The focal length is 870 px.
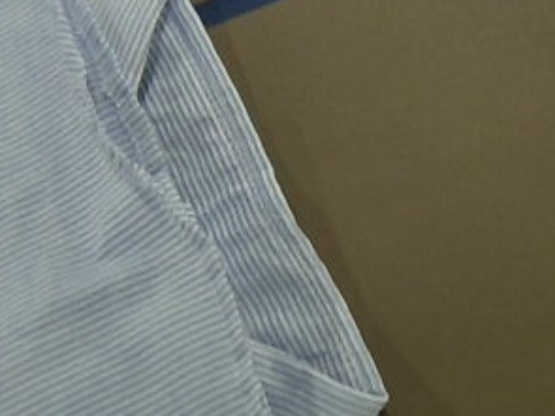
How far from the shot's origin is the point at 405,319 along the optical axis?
26.9 centimetres

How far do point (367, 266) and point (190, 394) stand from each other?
6.7 cm

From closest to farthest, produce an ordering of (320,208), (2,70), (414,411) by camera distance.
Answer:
(414,411) → (320,208) → (2,70)

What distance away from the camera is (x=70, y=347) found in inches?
11.31

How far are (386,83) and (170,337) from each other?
0.352 feet

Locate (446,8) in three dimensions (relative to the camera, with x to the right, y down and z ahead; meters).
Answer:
(0.056, -0.066, 0.287)

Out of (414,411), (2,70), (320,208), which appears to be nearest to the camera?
(414,411)

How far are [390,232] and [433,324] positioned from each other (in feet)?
0.108

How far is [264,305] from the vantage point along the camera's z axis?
0.280 meters

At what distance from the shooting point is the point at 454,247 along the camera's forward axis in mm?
269

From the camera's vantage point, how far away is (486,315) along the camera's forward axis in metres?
0.261

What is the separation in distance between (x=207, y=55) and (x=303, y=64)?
0.110 ft

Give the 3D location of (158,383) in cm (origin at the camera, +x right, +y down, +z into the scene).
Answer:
(-3.6, 5.5, 27.6)

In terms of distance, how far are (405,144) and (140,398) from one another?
0.116 meters

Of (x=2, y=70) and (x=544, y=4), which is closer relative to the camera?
(x=544, y=4)

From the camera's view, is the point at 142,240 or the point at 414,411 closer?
the point at 414,411

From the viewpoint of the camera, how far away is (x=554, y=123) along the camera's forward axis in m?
0.268

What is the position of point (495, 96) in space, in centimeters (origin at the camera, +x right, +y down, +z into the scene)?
(7.0, -3.6, 27.6)

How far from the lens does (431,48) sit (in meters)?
0.285

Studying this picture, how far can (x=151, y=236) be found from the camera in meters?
0.289

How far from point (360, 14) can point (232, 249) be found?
0.090 metres

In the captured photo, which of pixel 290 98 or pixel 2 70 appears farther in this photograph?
pixel 2 70

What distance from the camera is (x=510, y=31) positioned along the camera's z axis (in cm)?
27.9
